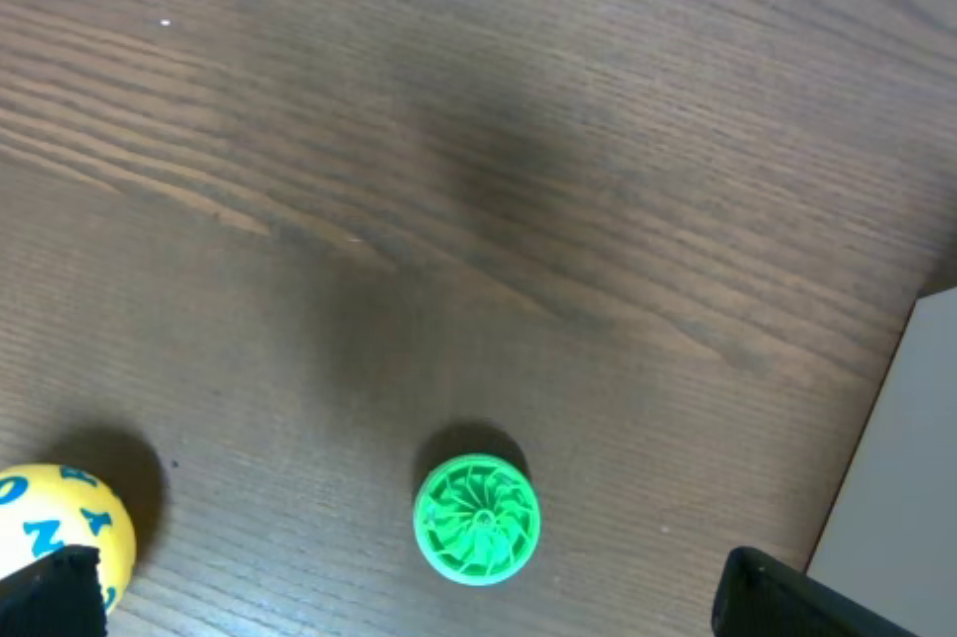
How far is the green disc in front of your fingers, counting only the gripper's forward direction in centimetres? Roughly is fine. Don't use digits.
thirteen centimetres
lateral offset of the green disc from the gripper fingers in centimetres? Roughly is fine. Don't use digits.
right: three centimetres
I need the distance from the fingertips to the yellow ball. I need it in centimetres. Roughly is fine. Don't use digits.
eighteen centimetres
